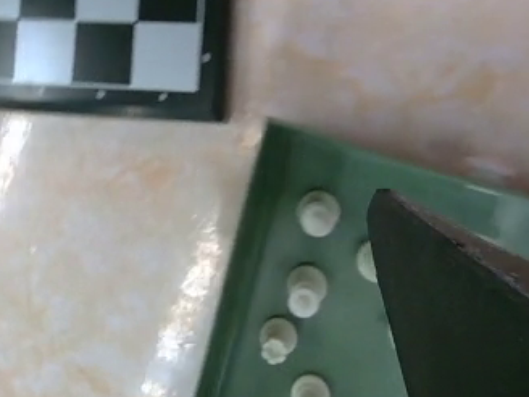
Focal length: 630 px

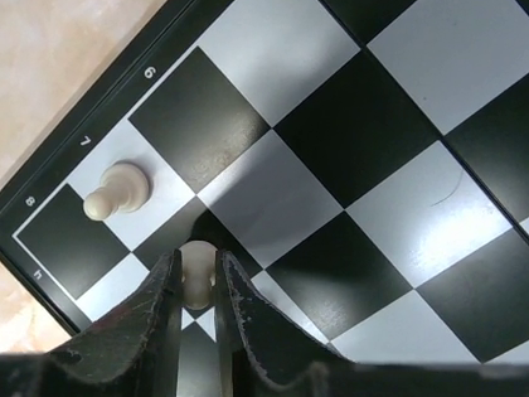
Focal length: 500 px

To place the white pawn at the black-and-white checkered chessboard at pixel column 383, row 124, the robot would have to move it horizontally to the right in the image.
